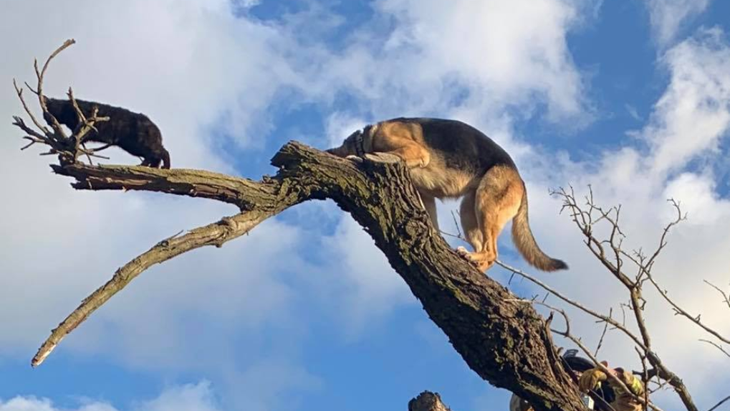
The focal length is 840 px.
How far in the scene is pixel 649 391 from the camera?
194 inches

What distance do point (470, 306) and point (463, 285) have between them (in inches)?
5.7

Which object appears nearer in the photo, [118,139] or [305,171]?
[305,171]

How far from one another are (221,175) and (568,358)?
2774mm

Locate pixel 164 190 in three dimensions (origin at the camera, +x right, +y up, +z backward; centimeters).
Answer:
(-128, 10, -539)

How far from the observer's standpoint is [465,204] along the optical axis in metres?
7.64

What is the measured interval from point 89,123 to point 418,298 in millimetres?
2346

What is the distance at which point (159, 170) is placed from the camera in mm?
5328

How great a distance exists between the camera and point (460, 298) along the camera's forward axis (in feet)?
17.5

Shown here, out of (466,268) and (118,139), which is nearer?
(466,268)

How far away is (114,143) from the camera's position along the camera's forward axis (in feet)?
24.9

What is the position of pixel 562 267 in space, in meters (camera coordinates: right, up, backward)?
(1.79, -0.56, -7.65)

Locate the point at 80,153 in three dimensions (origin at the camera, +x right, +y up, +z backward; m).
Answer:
(-1.74, 0.32, -5.16)

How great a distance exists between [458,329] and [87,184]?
8.24 ft

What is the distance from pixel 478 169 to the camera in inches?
297

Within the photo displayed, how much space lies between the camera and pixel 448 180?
750 cm

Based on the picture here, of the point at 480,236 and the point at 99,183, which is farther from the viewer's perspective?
the point at 480,236

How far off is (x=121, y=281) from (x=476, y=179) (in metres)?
3.72

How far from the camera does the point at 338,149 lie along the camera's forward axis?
25.8 feet

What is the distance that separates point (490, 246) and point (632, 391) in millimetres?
2254

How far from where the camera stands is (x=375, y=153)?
6332mm
